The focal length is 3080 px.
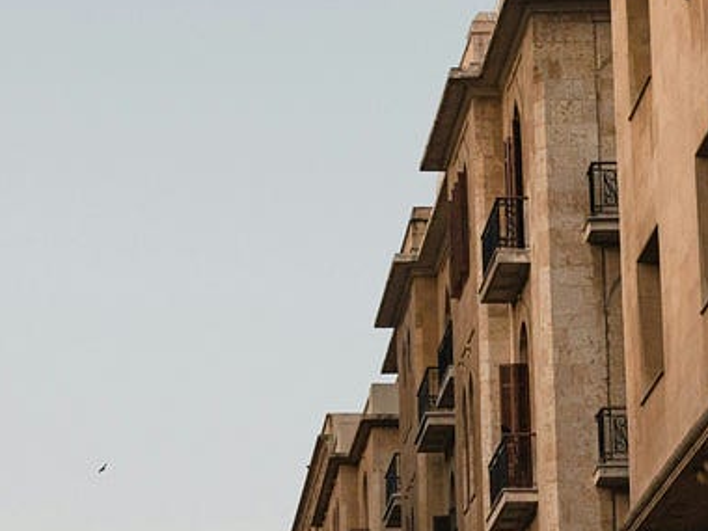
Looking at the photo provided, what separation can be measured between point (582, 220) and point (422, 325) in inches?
577

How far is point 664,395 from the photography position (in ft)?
94.6

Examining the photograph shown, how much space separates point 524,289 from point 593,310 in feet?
6.66

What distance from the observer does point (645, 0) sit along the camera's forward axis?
3191 centimetres

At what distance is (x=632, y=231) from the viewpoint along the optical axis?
31.9 meters

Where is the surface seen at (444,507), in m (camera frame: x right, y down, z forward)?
(1.55, 4.19, 53.57)

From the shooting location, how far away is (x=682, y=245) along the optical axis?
2787 centimetres

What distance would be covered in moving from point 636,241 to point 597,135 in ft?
31.8

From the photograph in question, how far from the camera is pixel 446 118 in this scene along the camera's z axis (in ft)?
157

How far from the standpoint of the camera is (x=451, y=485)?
52.2m

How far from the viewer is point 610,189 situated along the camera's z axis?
40.9 m

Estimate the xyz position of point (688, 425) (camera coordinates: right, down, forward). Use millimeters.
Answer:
(2919, 1409, 27358)

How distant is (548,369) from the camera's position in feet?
134

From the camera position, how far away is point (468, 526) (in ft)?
157

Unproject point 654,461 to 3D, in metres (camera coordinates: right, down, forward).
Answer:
(2.82, 1.85, 29.38)

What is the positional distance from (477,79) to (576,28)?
12.0 feet
